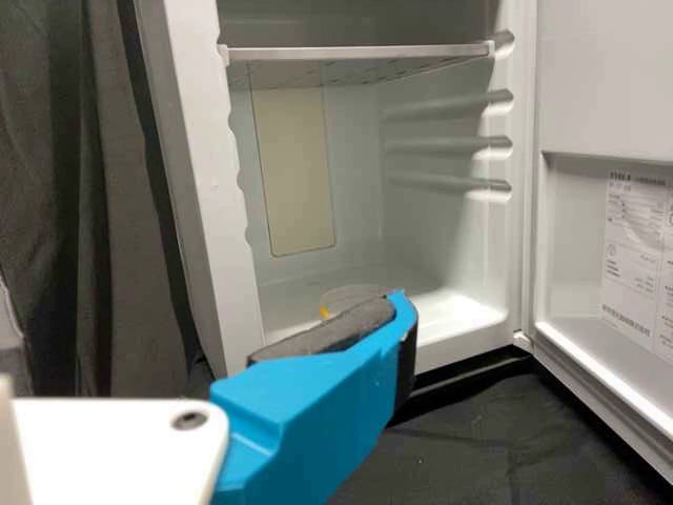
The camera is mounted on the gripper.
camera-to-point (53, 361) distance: 772mm
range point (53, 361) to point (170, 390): 191mm
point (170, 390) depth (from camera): 812mm
